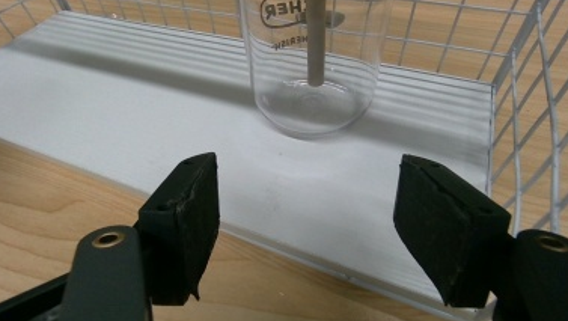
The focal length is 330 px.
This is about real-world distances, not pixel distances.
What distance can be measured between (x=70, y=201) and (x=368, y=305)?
0.577 ft

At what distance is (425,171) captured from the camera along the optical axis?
0.089 meters

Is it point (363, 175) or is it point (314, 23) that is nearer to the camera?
point (314, 23)

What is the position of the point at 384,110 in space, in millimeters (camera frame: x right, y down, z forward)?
(62, -30, 202)

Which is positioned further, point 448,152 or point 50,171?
point 50,171

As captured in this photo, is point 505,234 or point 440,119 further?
point 440,119

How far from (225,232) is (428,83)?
0.526ft

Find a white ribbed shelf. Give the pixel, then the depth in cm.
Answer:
[149,100], 22.3 cm

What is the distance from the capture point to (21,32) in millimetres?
337

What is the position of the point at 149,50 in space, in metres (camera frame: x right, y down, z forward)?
(-0.109, -0.089, 0.266)

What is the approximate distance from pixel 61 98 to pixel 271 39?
0.175 m

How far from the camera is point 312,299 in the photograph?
0.484 feet

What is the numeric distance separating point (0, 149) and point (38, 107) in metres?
0.039

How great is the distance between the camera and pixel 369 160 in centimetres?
17.6

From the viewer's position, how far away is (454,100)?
20.5 cm

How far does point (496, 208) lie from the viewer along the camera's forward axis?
0.071 m

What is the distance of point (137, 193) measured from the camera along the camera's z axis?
17.6cm

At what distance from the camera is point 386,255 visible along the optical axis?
0.142 m
